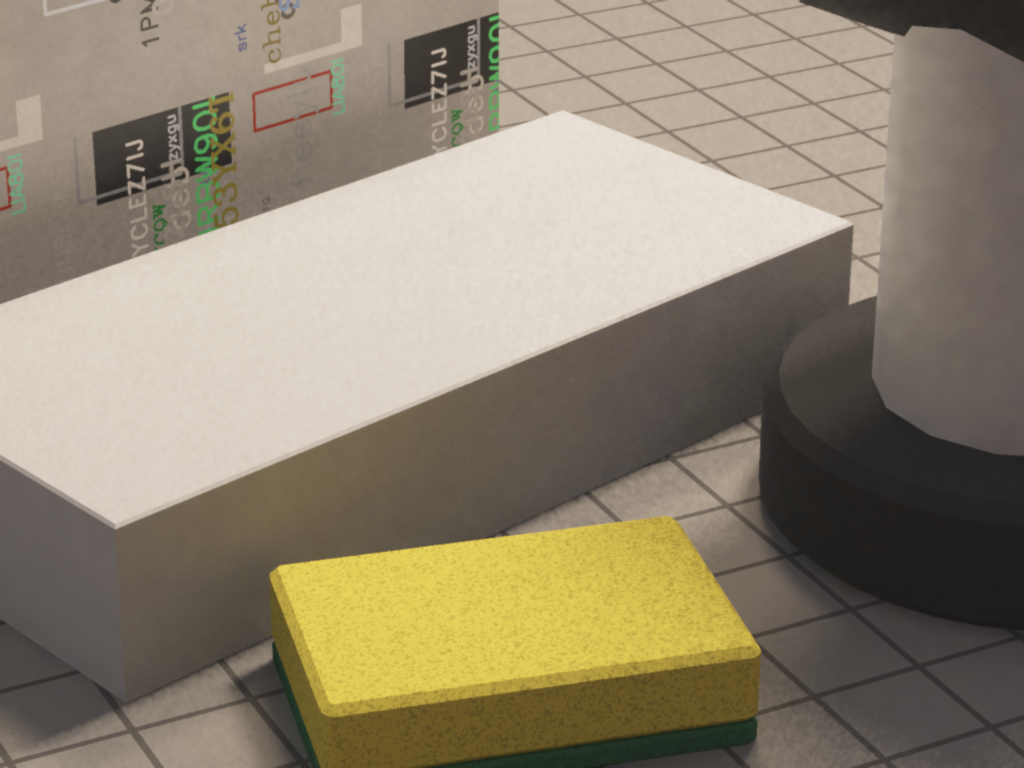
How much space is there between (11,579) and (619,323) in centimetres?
17.0

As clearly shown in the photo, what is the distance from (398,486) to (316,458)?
3.1cm

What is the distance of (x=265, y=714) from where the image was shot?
0.684 metres

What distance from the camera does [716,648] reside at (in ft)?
2.172

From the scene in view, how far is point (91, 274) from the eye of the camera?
0.788 metres

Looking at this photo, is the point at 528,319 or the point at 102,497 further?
the point at 528,319

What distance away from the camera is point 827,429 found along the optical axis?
0.737m

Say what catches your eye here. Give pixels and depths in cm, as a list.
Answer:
- box (378, 379): 73.3 cm

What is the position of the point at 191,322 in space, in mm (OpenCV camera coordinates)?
(-83, -16, 762)

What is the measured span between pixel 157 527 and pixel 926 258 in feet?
0.649

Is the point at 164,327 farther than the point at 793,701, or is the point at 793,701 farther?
the point at 164,327

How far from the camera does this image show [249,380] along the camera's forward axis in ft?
2.401

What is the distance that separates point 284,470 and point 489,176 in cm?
17.8

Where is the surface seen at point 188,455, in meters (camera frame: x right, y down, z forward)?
(-0.076, 0.017, 0.696)

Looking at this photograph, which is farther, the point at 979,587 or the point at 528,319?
the point at 528,319

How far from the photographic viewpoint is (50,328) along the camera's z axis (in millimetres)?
758

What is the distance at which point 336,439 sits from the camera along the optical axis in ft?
2.318

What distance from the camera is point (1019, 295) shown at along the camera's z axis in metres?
0.707
